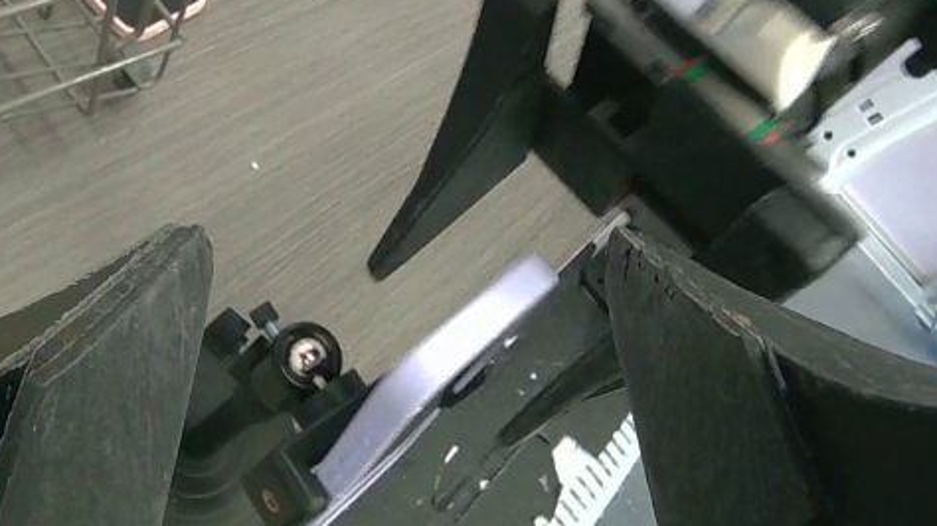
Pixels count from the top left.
[request] Is the phone at 431,368 within a radius of 3.4cm around the gripper fingertips? Write 1 for yes and 0 for no.
[reply] 0
